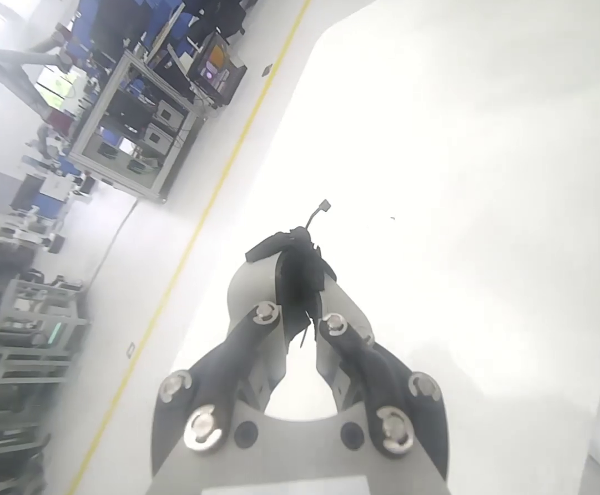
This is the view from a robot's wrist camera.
Of the point at (x=216, y=73) and the point at (x=236, y=33), the one in front from the camera's view is the point at (x=216, y=73).
The camera is separated from the point at (x=213, y=184) by 242 cm.
In the comparison between the point at (x=56, y=5) and the point at (x=413, y=178), the closer to the camera is the point at (x=413, y=178).
Of the point at (x=368, y=56) and the point at (x=230, y=198), the camera is closer to the point at (x=368, y=56).
The direct distance between the point at (x=236, y=33) and the point at (x=213, y=184) works out to 257 cm.
